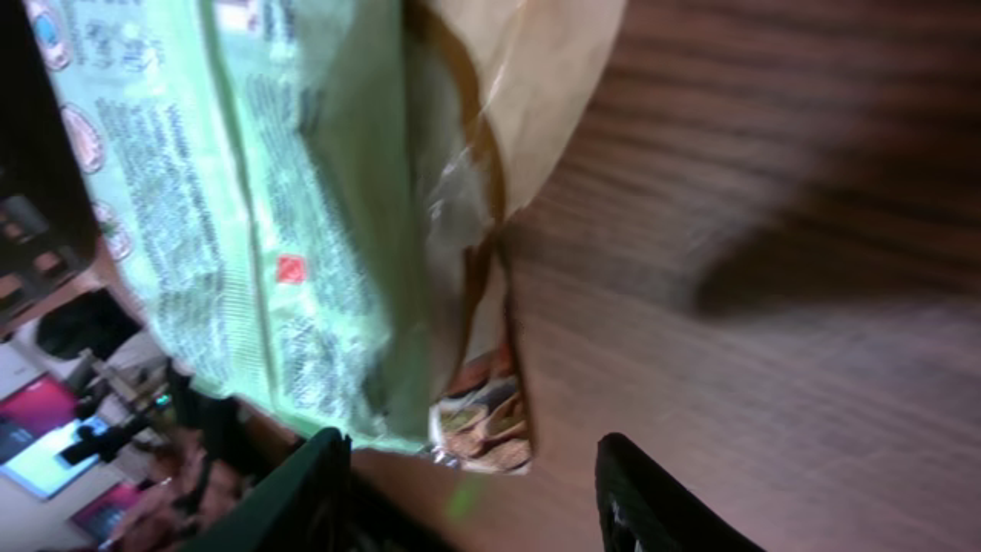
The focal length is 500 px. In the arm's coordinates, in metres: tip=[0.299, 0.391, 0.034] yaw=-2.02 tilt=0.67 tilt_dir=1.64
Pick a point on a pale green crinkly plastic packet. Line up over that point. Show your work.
Pale green crinkly plastic packet: pixel (292, 69)
Where the gripper would land: (583, 323)
Error right in the picture ≈ -0.035 m
Error up in the picture ≈ 0.064 m
Picture right, in the arm's axes = (cos(yaw), sin(yaw)) = (cos(-2.02), sin(-2.02)) = (-0.434, -0.901)
Picture up, in the arm's axes = (-sin(yaw), cos(yaw)) = (0.901, -0.434)
Move = error right · picture right + error up · picture up = -0.035 · (-0.434, -0.901) + 0.064 · (0.901, -0.434) = (0.073, 0.004) m
Goal = tip + move = (0.299, 0.391) + (0.073, 0.004) = (0.372, 0.395) m
Distance to move = √(0.073² + 0.004²) = 0.073 m
Already lined up (within 0.02 m)? 0.073 ≥ 0.02, so no
